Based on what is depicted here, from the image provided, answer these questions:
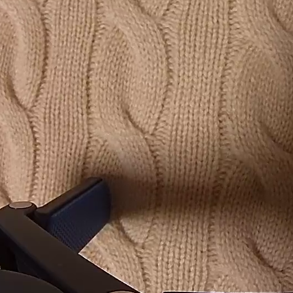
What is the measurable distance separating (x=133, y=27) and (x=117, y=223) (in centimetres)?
7.7

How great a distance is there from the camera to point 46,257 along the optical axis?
8.4 centimetres

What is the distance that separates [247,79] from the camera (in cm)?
14.5

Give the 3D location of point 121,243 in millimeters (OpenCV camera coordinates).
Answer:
(-11, 38, 159)

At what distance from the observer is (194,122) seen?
0.497 ft

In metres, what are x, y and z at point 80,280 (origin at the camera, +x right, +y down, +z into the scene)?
(-0.014, 0.026, 0.076)

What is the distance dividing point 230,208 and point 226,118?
0.108ft

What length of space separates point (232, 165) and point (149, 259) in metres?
0.049

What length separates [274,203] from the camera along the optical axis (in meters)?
0.143

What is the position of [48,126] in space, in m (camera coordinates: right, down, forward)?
(-0.041, -0.007, 0.169)

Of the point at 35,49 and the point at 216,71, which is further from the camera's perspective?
the point at 35,49

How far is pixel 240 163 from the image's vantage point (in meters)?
0.146

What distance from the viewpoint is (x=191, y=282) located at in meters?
0.151

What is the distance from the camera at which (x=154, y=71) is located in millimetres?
156

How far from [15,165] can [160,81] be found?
73mm

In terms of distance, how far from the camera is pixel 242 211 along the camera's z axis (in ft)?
0.480

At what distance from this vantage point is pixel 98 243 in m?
0.162

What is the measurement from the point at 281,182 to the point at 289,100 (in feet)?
0.098

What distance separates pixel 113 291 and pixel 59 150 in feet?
0.336
